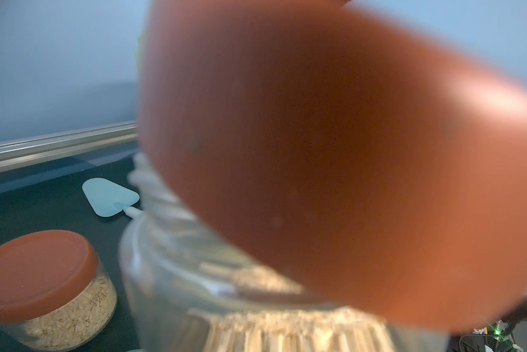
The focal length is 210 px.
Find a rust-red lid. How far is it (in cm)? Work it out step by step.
Location: (47, 264)
Opposite edges: (46, 230), (46, 313)
Size in pixels = 313 − 230 = 83 px
Real size ≈ 7.7 cm
Distance = focal length × real size / size in pixels = 210 × 7.7 / 83 = 19.5 cm
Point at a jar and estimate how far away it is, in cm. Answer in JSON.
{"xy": [55, 292], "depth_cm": 17.3}
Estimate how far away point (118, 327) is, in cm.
25.4
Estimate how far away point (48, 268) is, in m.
0.183
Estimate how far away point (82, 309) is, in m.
0.192
